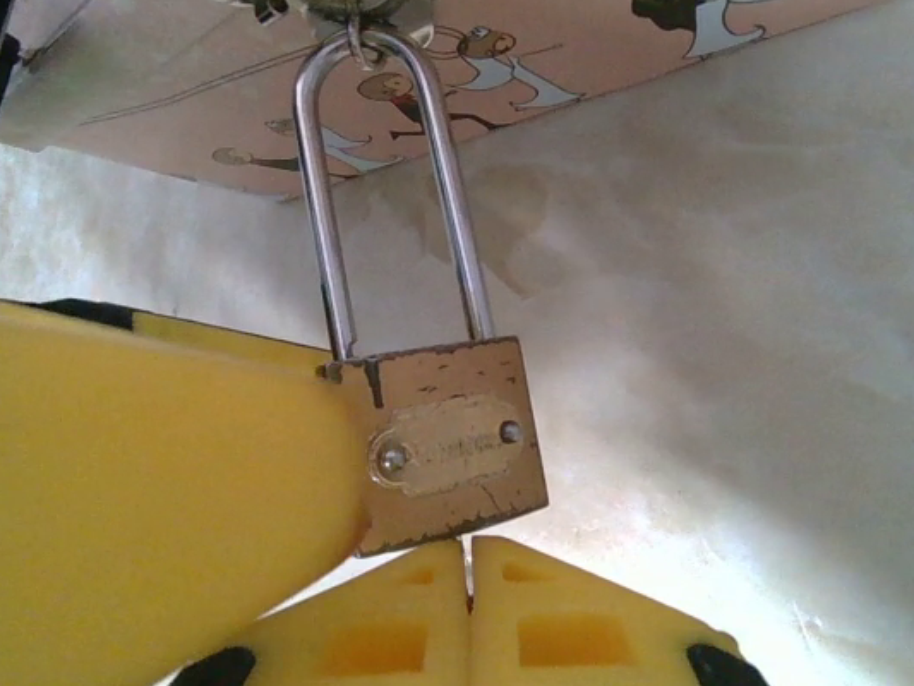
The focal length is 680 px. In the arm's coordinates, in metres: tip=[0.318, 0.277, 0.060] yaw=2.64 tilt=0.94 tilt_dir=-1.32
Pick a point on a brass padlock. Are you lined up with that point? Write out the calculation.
Brass padlock: pixel (444, 410)
Going straight down, the gripper lands at: (636, 537)
Error right in the picture: about 0.003 m
Error up in the picture: about 0.022 m
Picture right, in the arm's axes = (cos(yaw), sin(yaw)) = (cos(2.64), sin(2.64)) = (-0.877, 0.481)
Picture up, in the arm's axes = (-sin(yaw), cos(yaw)) = (-0.481, -0.877)
Move = error right * picture right + error up * picture up = 0.003 * (-0.877, 0.481) + 0.022 * (-0.481, -0.877) = (-0.013, -0.018) m
Goal = tip + move = (0.318, 0.277) + (-0.013, -0.018) = (0.305, 0.259) m
Length of the move = sqrt((-0.013)^2 + (-0.018)^2) = 0.022 m
Lined up (within 0.02 m)? 0.022 >= 0.02, so no
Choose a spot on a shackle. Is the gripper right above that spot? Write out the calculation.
Shackle: pixel (345, 45)
Going straight down, the gripper lands at: (636, 537)
Error right in the picture: about -0.013 m
Error up in the picture: about 0.080 m
Picture right, in the arm's axes = (cos(yaw), sin(yaw)) = (cos(2.64), sin(2.64)) = (-0.877, 0.481)
Picture up, in the arm's axes = (-sin(yaw), cos(yaw)) = (-0.481, -0.877)
Move = error right * picture right + error up * picture up = -0.013 * (-0.877, 0.481) + 0.080 * (-0.481, -0.877) = (-0.027, -0.076) m
Goal = tip + move = (0.318, 0.277) + (-0.027, -0.076) = (0.291, 0.201) m
Length of the move = sqrt((-0.027)^2 + (-0.076)^2) = 0.081 m
Lined up (within 0.02 m)? 0.081 >= 0.02, so no
